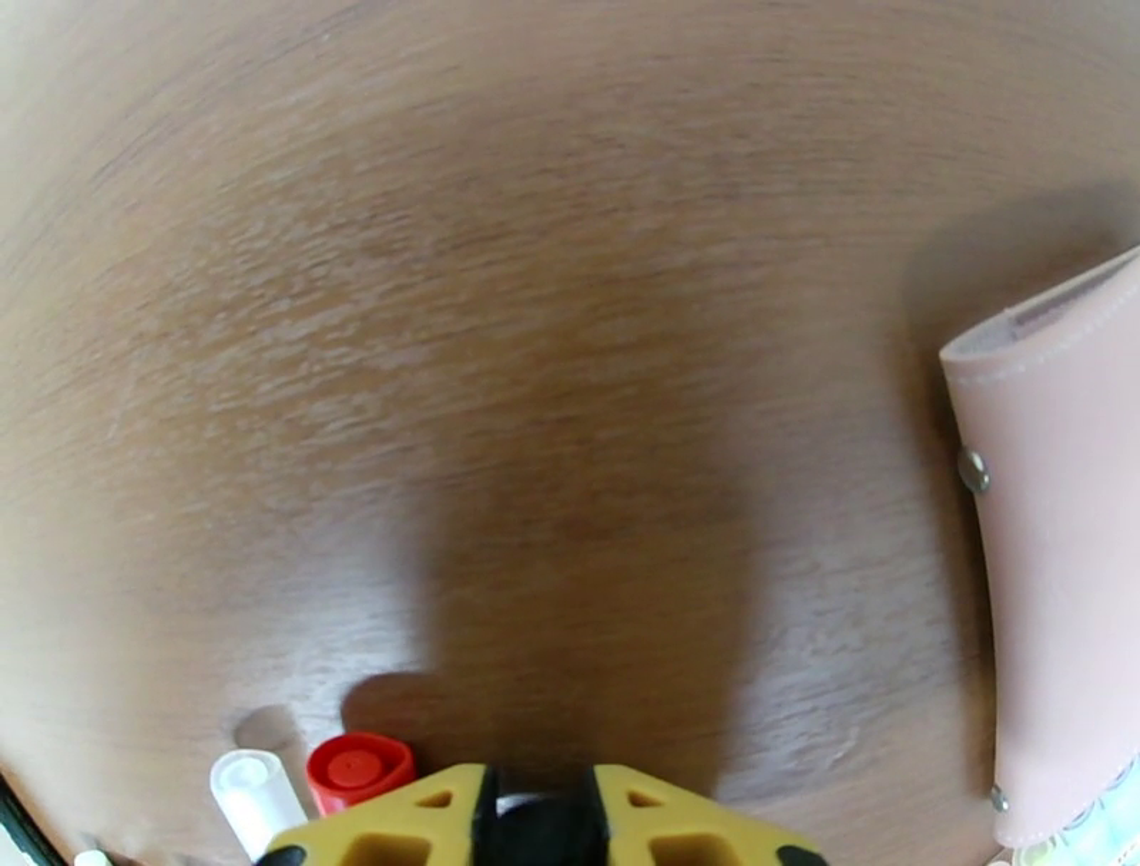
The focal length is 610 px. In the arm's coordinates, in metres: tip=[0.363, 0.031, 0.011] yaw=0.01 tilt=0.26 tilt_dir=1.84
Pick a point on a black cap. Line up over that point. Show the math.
Black cap: at (543, 839)
Where the gripper would land: (568, 777)
Gap right in the image: about -0.003 m
Gap up in the image: about -0.001 m
Image right, in the arm's axes = (cos(yaw), sin(yaw)) = (cos(0.01), sin(0.01)) = (1.000, 0.010)
Image up, in the arm's axes = (-sin(yaw), cos(yaw)) = (-0.010, 1.000)
Move = gap right * image right + gap up * image up = -0.003 * (1.000, 0.010) + (-0.001) * (-0.010, 1.000) = (-0.003, -0.001) m
Target = tip + move = (0.363, 0.031) + (-0.003, -0.001) = (0.360, 0.030) m
Length of the move = sqrt((-0.003)^2 + (-0.001)^2) = 0.003 m
Lined up to begin with (within 0.02 m)? 0.003 < 0.02, so yes
